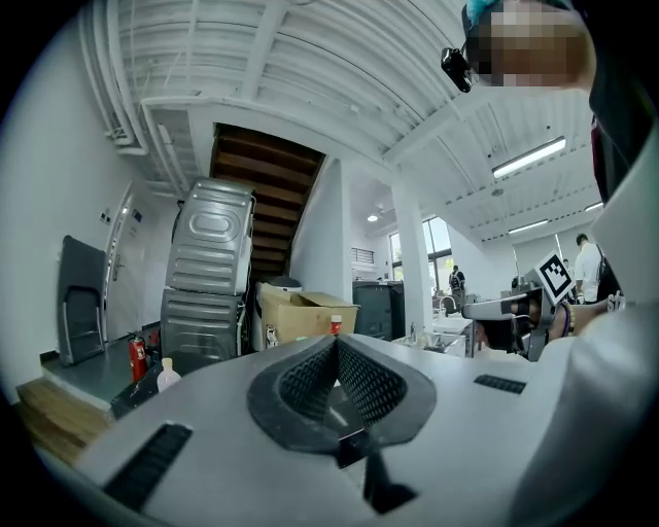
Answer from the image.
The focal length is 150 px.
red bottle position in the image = (337, 325)
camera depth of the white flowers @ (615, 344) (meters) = not in the image
